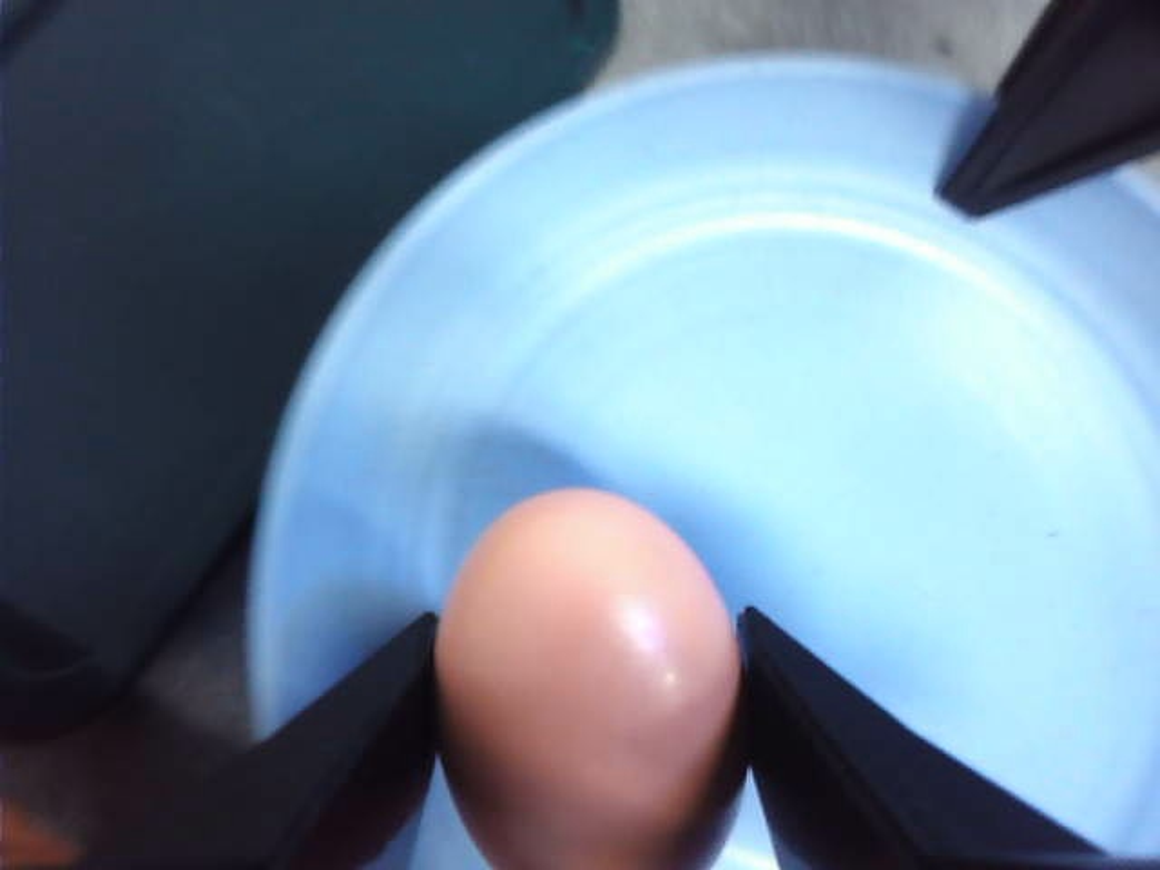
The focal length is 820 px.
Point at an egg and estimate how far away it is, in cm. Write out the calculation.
Pixel: (589, 660)
Edge pixels: (437, 679), (740, 679)
Size in pixels = 740 - 437 = 303 px
Physical size ≈ 4.0 cm
Depth = focal length * physical size / size in pixels = 820 * 4.0 / 303 = 10.8 cm
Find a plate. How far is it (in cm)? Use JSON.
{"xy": [698, 298], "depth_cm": 18.3}
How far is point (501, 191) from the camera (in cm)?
16.2
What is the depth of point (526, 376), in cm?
17.8
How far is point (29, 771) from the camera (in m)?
0.192
